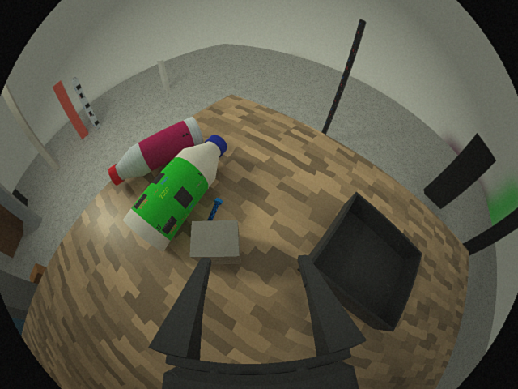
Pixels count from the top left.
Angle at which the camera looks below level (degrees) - 59°
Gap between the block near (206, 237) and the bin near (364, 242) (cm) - 6.1 cm
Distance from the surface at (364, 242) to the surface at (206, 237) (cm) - 19.0 cm
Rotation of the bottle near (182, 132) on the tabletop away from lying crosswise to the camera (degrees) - 37°
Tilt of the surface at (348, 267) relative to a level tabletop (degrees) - 0°
